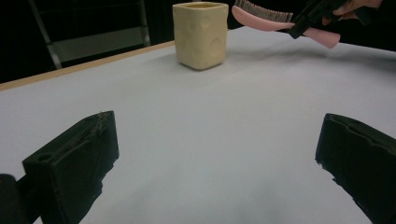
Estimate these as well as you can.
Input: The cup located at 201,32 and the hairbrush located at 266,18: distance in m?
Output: around 0.146 meters
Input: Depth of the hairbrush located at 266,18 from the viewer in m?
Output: around 0.395 meters
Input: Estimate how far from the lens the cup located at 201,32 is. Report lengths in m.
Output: around 0.345 meters
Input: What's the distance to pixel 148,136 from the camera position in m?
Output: around 0.237 meters
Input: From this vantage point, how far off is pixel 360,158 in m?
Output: around 0.069 meters
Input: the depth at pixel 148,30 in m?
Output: around 1.897 meters
